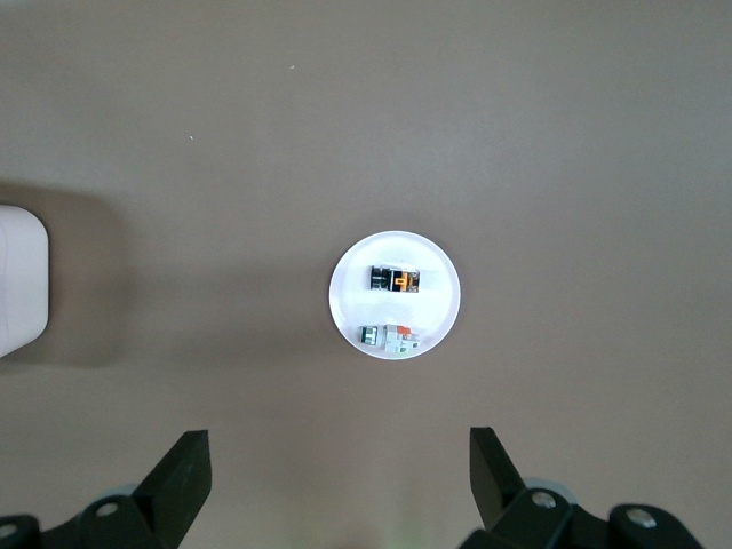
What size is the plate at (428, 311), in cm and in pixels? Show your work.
Real span ≈ 18.5 cm
Edge pixels: (329, 295), (460, 295)
Apparent span = 460 - 329 = 131 px
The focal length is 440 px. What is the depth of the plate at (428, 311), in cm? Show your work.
Depth = focal length · real span / apparent span = 440 · 18.5 / 131 = 62.1 cm
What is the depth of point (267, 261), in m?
0.634
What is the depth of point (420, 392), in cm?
66.5
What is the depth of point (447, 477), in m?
0.686
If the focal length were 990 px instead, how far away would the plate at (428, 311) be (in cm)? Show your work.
Depth = focal length · real span / apparent span = 990 · 18.5 / 131 = 139.8 cm
